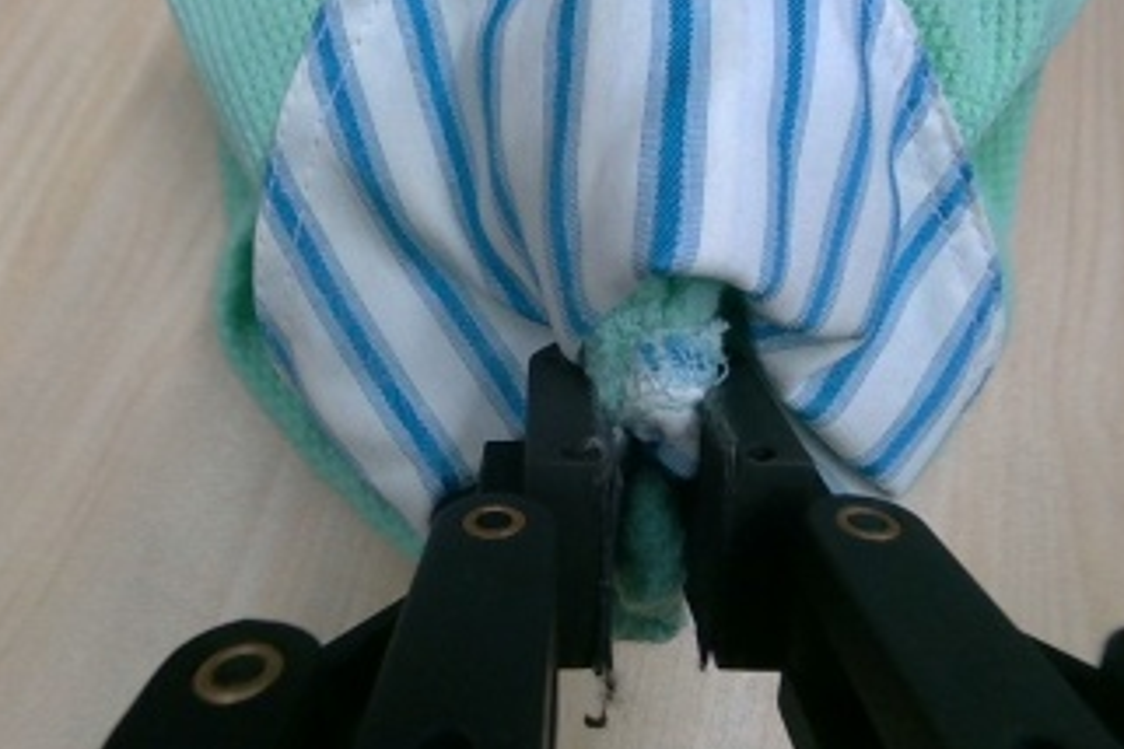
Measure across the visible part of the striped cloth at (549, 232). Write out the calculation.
Physical size ≈ 9.4 cm
Opposite edges: (257, 232), (985, 232)
Apparent size = 985 - 257 = 728 px
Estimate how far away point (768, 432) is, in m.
0.082
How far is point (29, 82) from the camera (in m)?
0.153
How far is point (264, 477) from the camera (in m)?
0.136
